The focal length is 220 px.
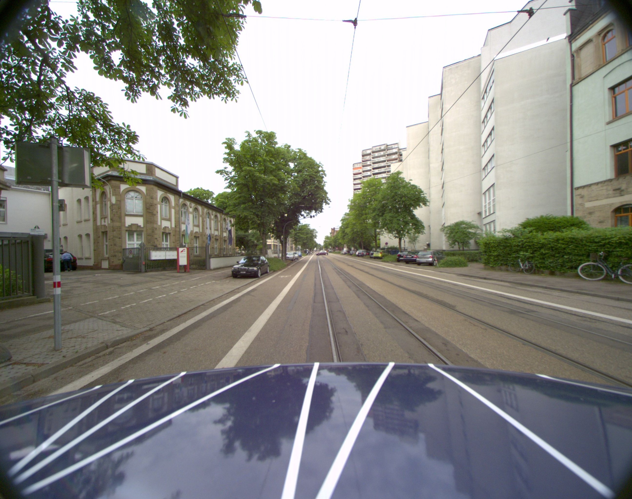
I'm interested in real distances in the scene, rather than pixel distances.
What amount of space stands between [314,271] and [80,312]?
13.4 metres

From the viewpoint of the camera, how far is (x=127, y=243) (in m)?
19.1

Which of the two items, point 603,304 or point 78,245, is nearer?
point 603,304

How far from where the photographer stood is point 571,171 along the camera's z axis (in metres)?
15.0

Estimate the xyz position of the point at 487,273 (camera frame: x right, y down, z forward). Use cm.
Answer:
(1062, 133, 1388)

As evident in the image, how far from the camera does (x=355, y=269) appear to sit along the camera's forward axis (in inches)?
747

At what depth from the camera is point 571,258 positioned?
9.91m

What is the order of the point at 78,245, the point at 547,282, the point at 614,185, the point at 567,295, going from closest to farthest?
the point at 567,295 < the point at 547,282 < the point at 614,185 < the point at 78,245

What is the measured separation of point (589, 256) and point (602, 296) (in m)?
3.50

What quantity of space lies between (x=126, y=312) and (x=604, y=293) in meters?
15.3

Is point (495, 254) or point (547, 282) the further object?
point (495, 254)

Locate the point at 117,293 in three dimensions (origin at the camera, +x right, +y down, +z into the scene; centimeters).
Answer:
(-827, 171, 920)

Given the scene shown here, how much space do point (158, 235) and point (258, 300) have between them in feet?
59.7

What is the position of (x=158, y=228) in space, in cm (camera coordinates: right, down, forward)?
(-1471, -220, 2057)

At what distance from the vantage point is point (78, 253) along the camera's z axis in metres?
22.4

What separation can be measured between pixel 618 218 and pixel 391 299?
55.2 feet

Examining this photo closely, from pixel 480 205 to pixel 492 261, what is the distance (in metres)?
17.7

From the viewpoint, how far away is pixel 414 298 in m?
7.43

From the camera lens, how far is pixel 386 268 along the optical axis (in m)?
19.0

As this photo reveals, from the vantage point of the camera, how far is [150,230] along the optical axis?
19625 mm

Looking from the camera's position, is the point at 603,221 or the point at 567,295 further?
the point at 603,221

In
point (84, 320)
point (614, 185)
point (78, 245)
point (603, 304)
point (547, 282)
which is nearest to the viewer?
point (84, 320)

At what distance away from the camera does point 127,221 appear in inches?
746
